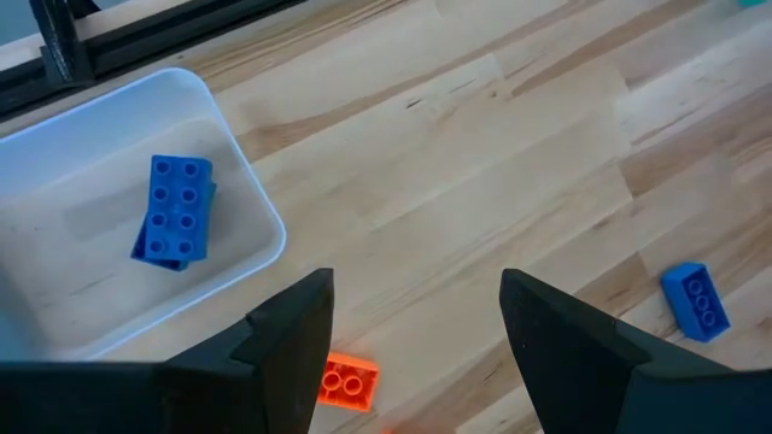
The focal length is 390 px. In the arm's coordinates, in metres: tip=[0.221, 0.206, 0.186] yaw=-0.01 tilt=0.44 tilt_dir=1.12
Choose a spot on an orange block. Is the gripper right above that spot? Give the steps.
Orange block: at (350, 379)
Where the gripper would land: (351, 257)
Error right in the image: about -0.002 m
Error up in the image: about -0.089 m
Image right, in the arm's axes = (cos(yaw), sin(yaw)) = (cos(-0.01), sin(-0.01)) = (1.000, -0.010)
Image up, in the arm's axes = (-sin(yaw), cos(yaw)) = (0.010, 1.000)
Move = error right * image right + error up * image up = -0.002 * (1.000, -0.010) + (-0.089) * (0.010, 1.000) = (-0.003, -0.089) m
Goal = tip + move = (0.221, 0.206) + (-0.003, -0.089) = (0.218, 0.117) m
Length of the move = sqrt((-0.003)^2 + (-0.089)^2) = 0.089 m
Lined up (within 0.02 m)? 0.089 >= 0.02, so no
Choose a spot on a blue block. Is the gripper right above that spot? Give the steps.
Blue block: at (688, 283)
Where the gripper would land: (351, 257)
Error right in the image: about 0.301 m
Error up in the image: about -0.026 m
Image right, in the arm's axes = (cos(yaw), sin(yaw)) = (cos(-0.01), sin(-0.01)) = (1.000, -0.010)
Image up, in the arm's axes = (-sin(yaw), cos(yaw)) = (0.010, 1.000)
Move = error right * image right + error up * image up = 0.301 * (1.000, -0.010) + (-0.026) * (0.010, 1.000) = (0.301, -0.029) m
Goal = tip + move = (0.221, 0.206) + (0.301, -0.029) = (0.522, 0.177) m
Length of the move = sqrt(0.301^2 + (-0.029)^2) = 0.302 m
Lined up (within 0.02 m)? 0.302 >= 0.02, so no
